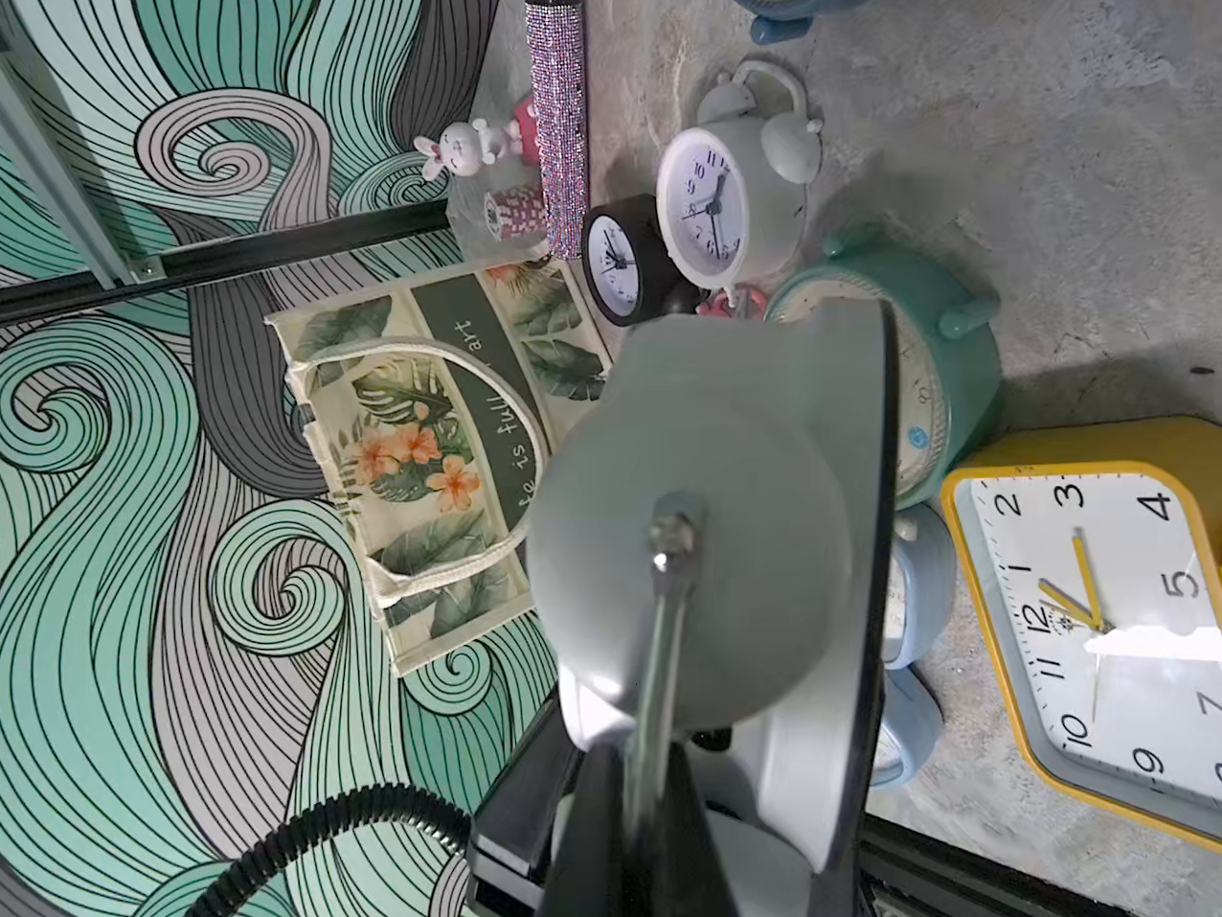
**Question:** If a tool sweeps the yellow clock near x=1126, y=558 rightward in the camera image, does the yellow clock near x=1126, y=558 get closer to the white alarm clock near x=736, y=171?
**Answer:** no

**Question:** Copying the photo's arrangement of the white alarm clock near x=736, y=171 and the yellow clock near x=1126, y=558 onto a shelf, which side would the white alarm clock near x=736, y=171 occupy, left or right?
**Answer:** left

